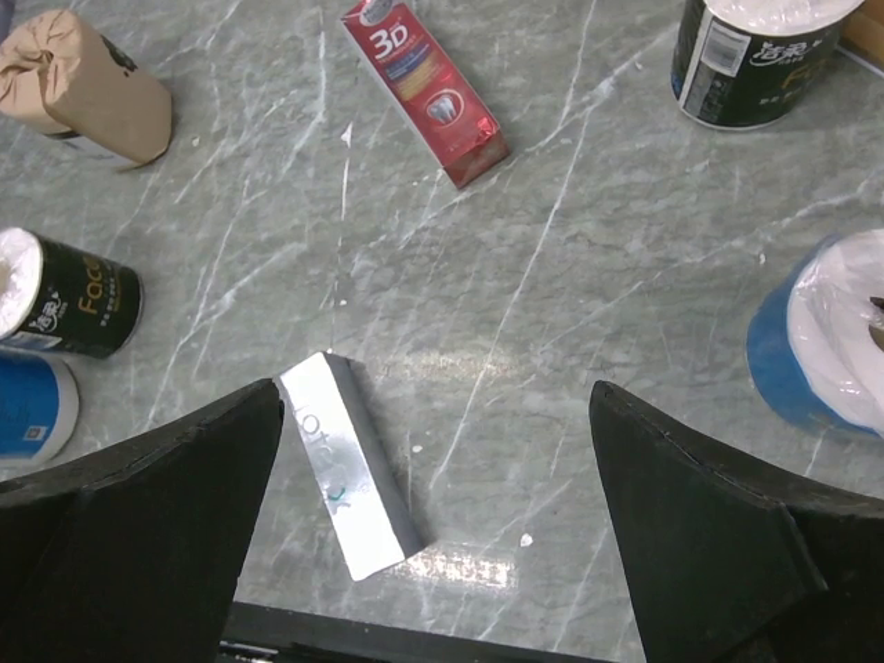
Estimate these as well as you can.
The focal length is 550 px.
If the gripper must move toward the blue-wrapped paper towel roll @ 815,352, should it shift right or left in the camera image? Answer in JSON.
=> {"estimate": "right"}
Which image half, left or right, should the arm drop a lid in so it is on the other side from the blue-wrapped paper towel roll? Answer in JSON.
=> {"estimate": "left"}
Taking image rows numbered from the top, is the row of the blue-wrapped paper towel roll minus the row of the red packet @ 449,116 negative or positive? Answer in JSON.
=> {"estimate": "positive"}
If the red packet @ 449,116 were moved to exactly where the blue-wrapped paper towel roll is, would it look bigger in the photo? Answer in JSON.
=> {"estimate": "yes"}
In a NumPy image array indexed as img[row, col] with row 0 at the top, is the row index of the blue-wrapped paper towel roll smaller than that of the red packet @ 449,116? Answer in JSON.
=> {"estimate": "no"}
